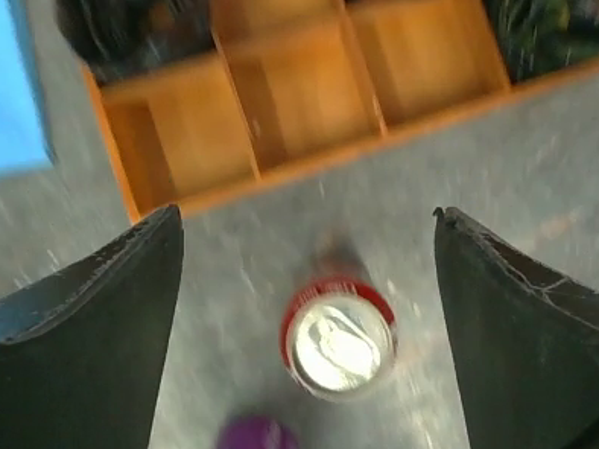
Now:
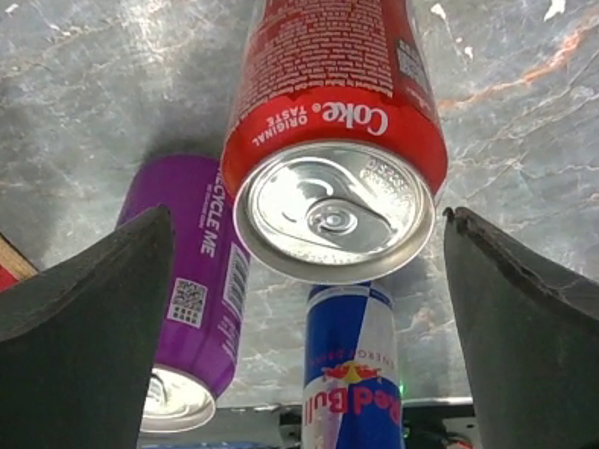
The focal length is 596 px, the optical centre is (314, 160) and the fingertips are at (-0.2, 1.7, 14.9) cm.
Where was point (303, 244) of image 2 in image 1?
[328, 374]
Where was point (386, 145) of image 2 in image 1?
[365, 296]
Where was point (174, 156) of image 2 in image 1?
[242, 418]
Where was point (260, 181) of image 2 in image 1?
[301, 331]
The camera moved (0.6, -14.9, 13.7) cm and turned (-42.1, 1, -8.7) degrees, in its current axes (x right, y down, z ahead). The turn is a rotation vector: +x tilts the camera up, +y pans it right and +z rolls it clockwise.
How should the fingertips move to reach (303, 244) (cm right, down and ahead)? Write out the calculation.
Match in image 1: (328, 374)
Lens distortion: small
With the camera's turn undone = (328, 374) rotated by (42.1, -1, 8.7) degrees = (319, -84)
Shift in y = -84 - 244 = -328 px
Pixels from centre = -84 - 160 = -244 px
Depth = (focal length · move down - pixels from centre · move ahead) / shift = (596 · (-14.9) - (-244) · 13.7) / (-328) = (-8880.4 - (-3342.8)) / (-328) = -5537.6 / (-328) = 16.9 cm
Right of the camera = (x - centre x) · depth / focal length = (303 - 314) · 16.9 / 596 = -0.3 cm
Down from the camera = (y - centre y) · depth / focal length = (244 - 160) · 16.9 / 596 = 2.4 cm
Offset = (right, down, depth) - fingertips = (-0.3, 2.4, 16.9) - (-0.2, 1.7, 14.9) = (-0.1, 0.7, 2.0) cm
If I closed now, would that point be between the fingertips? no
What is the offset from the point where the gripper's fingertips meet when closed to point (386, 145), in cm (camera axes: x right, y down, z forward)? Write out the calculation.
Match in image 1: (365, 296)
Lens distortion: small
With the camera's turn undone = (365, 296) rotated by (42.1, -1, 8.7) degrees = (373, -165)
Shift in y = -165 - 145 = -310 px
Pixels from centre = -165 - 160 = -325 px
Depth = (focal length · move down - pixels from centre · move ahead) / shift = (596 · (-14.9) - (-325) · 13.7) / (-310) = (-8880.4 - (-4452.5)) / (-310) = -4427.9 / (-310) = 14.3 cm
Right of the camera = (x - centre x) · depth / focal length = (386 - 314) · 14.3 / 596 = 1.7 cm
Down from the camera = (y - centre y) · depth / focal length = (145 - 160) · 14.3 / 596 = -0.4 cm
Offset = (right, down, depth) - fingertips = (1.7, -0.4, 14.3) - (-0.2, 1.7, 14.9) = (1.9, -2.1, -0.6) cm
If I closed now, would that point be between the fingertips? maybe
